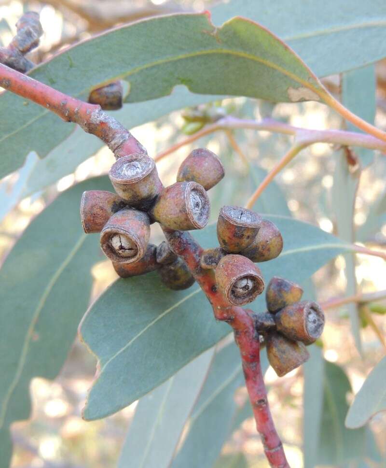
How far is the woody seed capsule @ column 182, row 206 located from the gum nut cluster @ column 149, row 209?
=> 0.3 in.
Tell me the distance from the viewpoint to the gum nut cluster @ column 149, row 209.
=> 4.9 in.
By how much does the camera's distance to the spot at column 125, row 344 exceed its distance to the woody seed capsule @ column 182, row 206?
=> 1.0 in.
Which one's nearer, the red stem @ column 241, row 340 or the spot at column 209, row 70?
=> The red stem @ column 241, row 340.
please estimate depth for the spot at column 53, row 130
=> 6.3 in.
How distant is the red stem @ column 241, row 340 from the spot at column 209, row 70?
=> 2.3 in.
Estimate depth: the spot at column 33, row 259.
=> 7.5 in.
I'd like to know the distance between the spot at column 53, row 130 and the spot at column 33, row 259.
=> 1.6 in.
